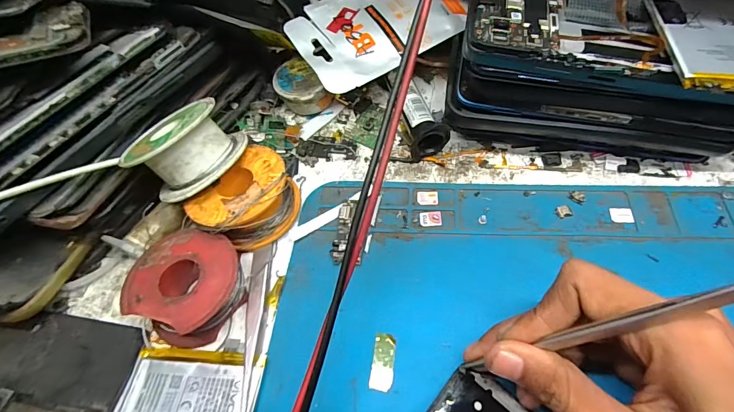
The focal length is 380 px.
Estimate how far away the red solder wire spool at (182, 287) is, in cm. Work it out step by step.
Endpoints: (121, 287), (244, 287)
Actual size ≈ 6.2 cm
Size in pixels = 244 - 121 = 123 px
Depth = focal length × actual size / size in pixels = 380 × 6.2 / 123 = 19.2 cm
